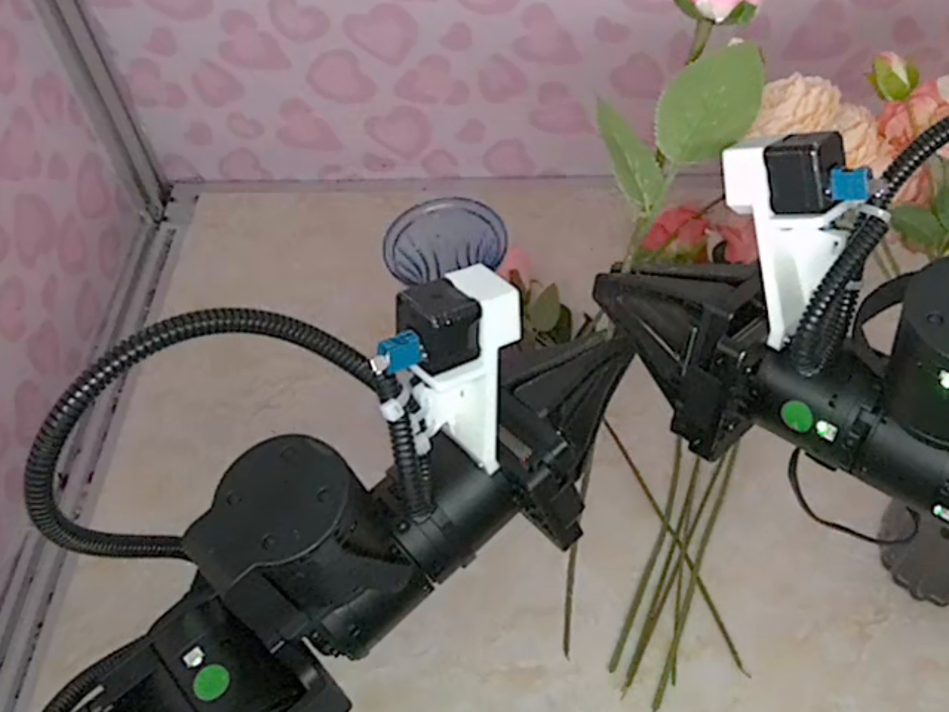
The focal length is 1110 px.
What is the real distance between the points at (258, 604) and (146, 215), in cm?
93.8
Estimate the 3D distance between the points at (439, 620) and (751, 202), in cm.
57.5
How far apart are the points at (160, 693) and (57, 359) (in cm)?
72.6
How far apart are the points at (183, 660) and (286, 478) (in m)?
0.107
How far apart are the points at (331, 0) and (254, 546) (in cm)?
77.8
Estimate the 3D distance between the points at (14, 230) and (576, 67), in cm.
55.7
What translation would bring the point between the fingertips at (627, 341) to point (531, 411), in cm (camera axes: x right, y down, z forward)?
-4.6, 3.0, -5.8
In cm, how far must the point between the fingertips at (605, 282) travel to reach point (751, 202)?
10.9
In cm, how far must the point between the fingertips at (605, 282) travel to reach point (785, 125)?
17.0
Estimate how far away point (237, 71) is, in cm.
114.8
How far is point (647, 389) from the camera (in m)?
1.063
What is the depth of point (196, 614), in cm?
50.0
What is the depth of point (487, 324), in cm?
48.6
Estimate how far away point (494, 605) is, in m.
0.926
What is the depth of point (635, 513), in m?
0.977
